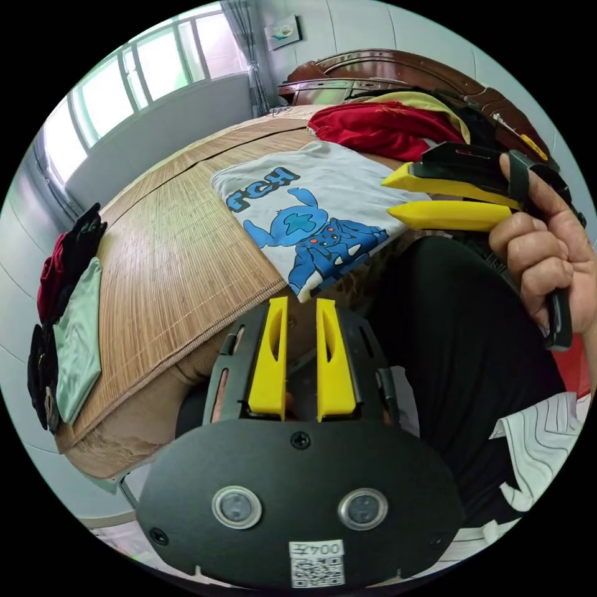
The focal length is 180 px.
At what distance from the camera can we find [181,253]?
0.29 metres

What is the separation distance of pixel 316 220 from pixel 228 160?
1.962ft

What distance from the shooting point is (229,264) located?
26.3cm

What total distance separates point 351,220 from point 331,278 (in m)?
0.11

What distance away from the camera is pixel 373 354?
0.268 ft

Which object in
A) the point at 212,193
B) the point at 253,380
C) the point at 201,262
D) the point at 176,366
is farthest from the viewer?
the point at 212,193

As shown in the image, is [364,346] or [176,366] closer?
[364,346]

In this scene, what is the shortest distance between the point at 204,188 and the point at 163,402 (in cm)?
57.3

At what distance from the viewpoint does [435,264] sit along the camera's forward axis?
0.21 meters

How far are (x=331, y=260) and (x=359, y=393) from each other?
18.2 centimetres

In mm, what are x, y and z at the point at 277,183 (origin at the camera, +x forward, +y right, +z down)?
(328, -50, -261)

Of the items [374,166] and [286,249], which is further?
[374,166]

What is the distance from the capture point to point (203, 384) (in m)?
0.23

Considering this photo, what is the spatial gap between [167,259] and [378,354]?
1.304ft

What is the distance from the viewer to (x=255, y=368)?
0.247 feet

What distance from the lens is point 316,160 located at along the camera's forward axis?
1.164 feet

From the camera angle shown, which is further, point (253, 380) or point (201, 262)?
point (201, 262)

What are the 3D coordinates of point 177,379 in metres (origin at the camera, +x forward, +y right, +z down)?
(0.208, -0.181, 0.110)

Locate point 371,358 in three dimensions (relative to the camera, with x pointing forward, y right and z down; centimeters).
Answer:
(7.9, 3.5, 2.6)

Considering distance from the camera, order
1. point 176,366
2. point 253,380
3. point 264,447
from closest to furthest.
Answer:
point 264,447 → point 253,380 → point 176,366

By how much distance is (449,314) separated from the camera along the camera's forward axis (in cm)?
16.6

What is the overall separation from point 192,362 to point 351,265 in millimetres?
256

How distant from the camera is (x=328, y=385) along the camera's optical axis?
69 millimetres
